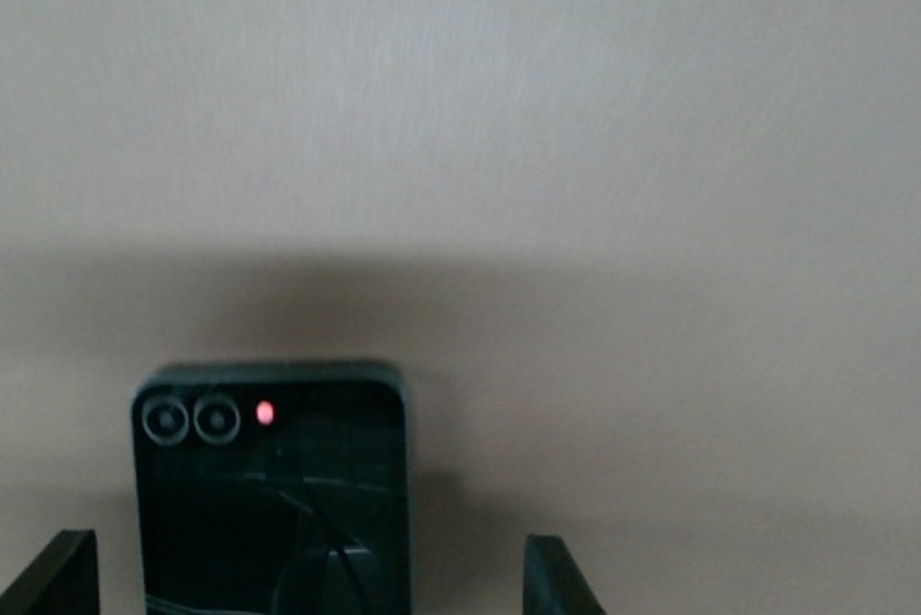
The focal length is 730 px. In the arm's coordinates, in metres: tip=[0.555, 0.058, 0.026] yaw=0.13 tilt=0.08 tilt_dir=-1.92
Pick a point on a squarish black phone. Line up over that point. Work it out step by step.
Squarish black phone: pixel (277, 516)
Going straight down, the gripper lands at: (320, 515)
Error right in the image ≈ -0.011 m
Error up in the image ≈ -0.001 m
Image right, in the arm's axes = (cos(yaw), sin(yaw)) = (cos(0.13), sin(0.13)) = (0.992, 0.130)
Image up, in the arm's axes = (-sin(yaw), cos(yaw)) = (-0.130, 0.992)
Move = error right · image right + error up · image up = -0.011 · (0.992, 0.130) + (-0.001) · (-0.130, 0.992) = (-0.011, -0.002) m
New position = tip + move = (0.555, 0.058) + (-0.011, -0.002) = (0.544, 0.056) m
Distance to move = √((-0.011)² + (-0.002)²) = 0.011 m
Lined up before moving (within 0.02 m)? 0.011 < 0.02, so yes
